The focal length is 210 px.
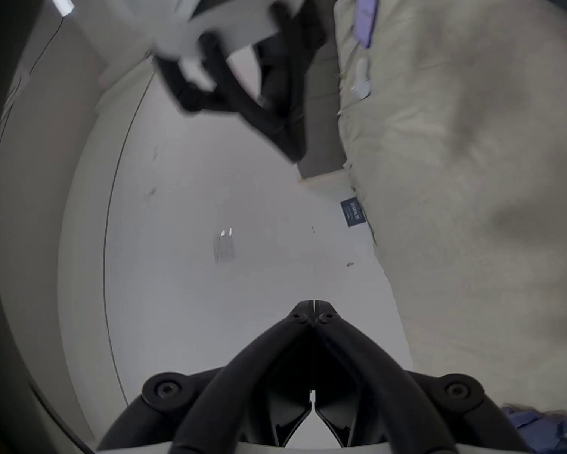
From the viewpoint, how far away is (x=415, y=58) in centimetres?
24.2

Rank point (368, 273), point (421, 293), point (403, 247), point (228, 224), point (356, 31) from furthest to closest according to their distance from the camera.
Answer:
point (228, 224) → point (368, 273) → point (403, 247) → point (421, 293) → point (356, 31)

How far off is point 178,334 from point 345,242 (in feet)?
4.58

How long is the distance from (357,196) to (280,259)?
2.015 feet

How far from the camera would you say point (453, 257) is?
340 millimetres

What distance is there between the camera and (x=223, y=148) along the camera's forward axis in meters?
1.72

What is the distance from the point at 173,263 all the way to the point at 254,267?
2.361ft

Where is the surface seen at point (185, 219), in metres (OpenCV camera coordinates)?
(-0.795, -0.049, 1.617)

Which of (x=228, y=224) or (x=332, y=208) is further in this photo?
(x=228, y=224)

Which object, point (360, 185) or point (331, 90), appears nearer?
point (331, 90)

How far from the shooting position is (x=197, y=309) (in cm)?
138.4

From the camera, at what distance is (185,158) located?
6.011 feet

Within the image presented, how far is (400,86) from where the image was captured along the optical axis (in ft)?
1.09

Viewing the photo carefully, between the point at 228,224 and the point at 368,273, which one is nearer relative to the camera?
the point at 368,273

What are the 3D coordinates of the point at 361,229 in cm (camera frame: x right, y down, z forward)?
(46.8, 2.2, 122.5)

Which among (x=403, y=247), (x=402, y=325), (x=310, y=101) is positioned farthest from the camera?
(x=402, y=325)

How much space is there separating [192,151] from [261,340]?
2089 millimetres

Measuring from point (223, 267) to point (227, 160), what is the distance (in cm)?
85.4

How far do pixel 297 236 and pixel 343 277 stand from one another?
378mm

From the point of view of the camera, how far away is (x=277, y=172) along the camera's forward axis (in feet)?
4.90

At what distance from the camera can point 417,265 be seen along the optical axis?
0.55 m

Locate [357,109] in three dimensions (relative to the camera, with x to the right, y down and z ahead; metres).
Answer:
(0.241, -0.396, 0.606)

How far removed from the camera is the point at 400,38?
25.0 cm
